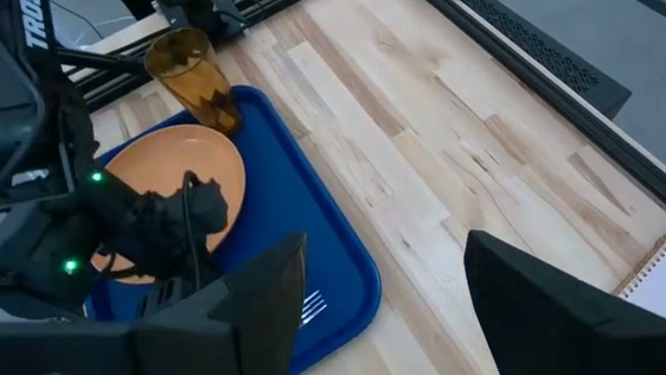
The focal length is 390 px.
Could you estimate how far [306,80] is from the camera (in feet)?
2.198

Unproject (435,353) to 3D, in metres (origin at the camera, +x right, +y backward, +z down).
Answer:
(0.122, -0.447, 0.196)

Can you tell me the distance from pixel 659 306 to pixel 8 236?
2.027 feet

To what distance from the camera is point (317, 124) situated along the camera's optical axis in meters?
0.624

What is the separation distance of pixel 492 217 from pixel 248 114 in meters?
0.424

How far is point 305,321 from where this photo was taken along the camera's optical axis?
19.28 inches

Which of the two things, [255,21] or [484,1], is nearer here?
[255,21]

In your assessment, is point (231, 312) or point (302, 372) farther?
point (302, 372)

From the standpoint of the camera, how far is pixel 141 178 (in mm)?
631

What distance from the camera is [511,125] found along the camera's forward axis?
556mm

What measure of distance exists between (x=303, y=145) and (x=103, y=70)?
40.0 centimetres

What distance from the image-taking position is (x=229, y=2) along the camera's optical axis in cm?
73.6

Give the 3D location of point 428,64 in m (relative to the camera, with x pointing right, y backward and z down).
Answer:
(0.162, -0.633, -0.207)

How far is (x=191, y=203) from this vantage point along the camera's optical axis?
1.260ft

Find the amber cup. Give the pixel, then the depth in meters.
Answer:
(193,76), 0.528 meters

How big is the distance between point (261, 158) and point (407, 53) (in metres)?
0.307

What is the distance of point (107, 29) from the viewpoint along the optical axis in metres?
2.186
